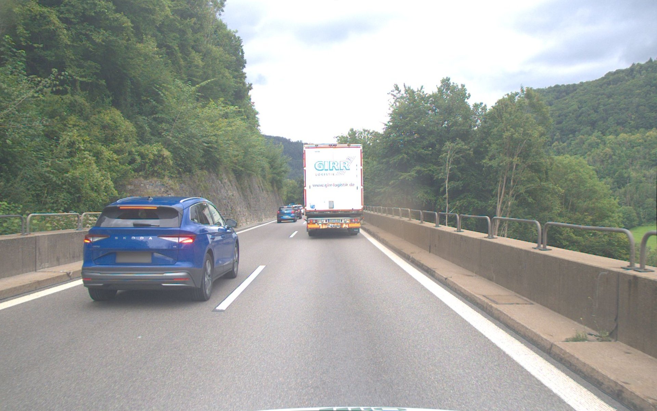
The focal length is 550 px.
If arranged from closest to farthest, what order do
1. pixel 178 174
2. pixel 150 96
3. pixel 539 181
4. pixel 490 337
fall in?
1. pixel 490 337
2. pixel 178 174
3. pixel 150 96
4. pixel 539 181

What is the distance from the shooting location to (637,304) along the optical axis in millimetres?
5463

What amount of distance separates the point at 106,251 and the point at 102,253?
0.20 ft

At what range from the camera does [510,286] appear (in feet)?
30.0

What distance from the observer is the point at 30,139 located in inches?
694

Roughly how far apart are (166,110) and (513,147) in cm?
5221

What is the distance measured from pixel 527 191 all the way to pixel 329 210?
60661 mm

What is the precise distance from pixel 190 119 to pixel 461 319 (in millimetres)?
21997

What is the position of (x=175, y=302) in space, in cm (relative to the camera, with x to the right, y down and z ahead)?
(-216, 129, 751)

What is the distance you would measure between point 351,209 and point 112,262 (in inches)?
651

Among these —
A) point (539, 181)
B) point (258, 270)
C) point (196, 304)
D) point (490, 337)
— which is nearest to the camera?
point (490, 337)

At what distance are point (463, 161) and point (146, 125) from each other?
60.5 meters

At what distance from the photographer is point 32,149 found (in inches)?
777

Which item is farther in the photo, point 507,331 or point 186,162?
point 186,162

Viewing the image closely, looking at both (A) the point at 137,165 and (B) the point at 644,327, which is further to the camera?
(A) the point at 137,165

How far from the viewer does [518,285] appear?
8.77 meters

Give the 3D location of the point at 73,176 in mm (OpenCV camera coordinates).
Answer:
(-9407, -896, 19931)

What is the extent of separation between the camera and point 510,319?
7224 mm

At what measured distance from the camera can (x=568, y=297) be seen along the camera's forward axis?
702cm

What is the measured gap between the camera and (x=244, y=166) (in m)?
47.5

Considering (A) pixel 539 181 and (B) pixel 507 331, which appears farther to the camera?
(A) pixel 539 181

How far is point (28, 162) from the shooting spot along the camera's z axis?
1721cm

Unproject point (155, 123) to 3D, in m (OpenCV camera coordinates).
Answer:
(-8.56, -3.60, 26.46)
